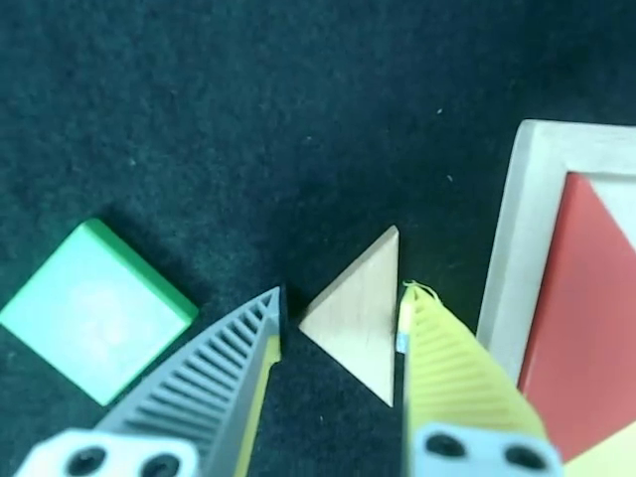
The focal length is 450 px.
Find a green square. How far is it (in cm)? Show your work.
Location: (94, 309)
Opposite edges: (42, 265), (150, 362)
Size in the image = sqrt((150 - 42)^2 + (362 - 265)^2) = 145 px
Actual size: about 3.4 cm
Depth = focal length * actual size / size in the image = 450 * 3.4 / 145 = 10.6 cm
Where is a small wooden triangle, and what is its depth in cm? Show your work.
Location: (355, 313)
Opposite edges: (306, 312), (396, 316)
Size in the image = sqrt((396 - 306)^2 + (316 - 312)^2) = 90 px
Actual size: about 2.3 cm
Depth = focal length * actual size / size in the image = 450 * 2.3 / 90 = 11.5 cm
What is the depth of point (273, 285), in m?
0.117
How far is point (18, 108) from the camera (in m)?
0.105
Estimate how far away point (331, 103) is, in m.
0.104
